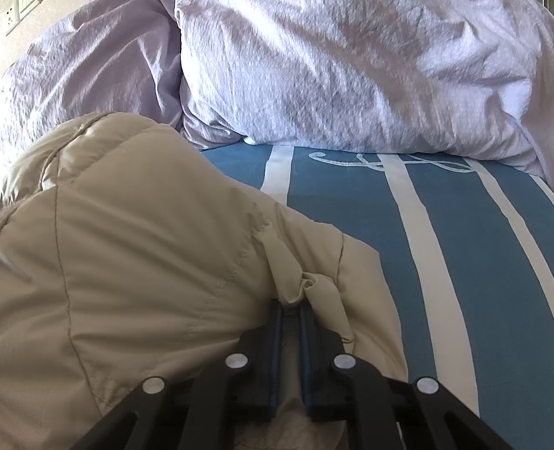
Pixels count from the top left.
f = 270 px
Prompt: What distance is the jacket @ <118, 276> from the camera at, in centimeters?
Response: 8.3 cm

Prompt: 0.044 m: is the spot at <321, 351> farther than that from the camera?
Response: yes

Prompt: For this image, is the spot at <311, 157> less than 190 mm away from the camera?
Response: no

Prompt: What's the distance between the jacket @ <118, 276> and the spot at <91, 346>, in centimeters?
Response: 2.7 cm

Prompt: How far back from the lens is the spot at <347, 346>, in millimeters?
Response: 96 mm

